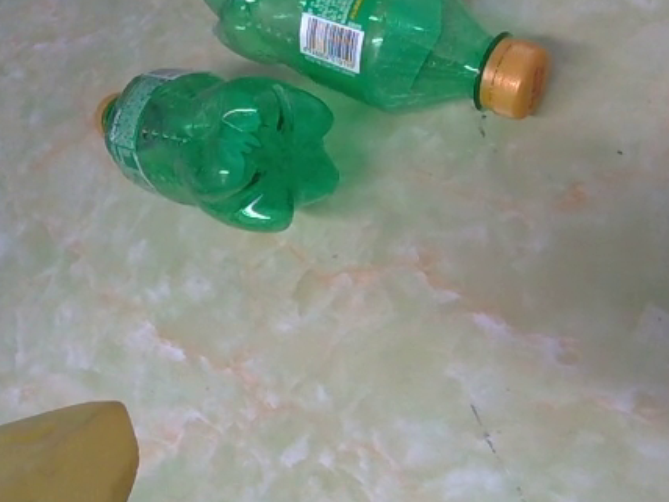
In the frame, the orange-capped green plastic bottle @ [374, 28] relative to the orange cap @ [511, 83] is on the left.
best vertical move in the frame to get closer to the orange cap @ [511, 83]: up
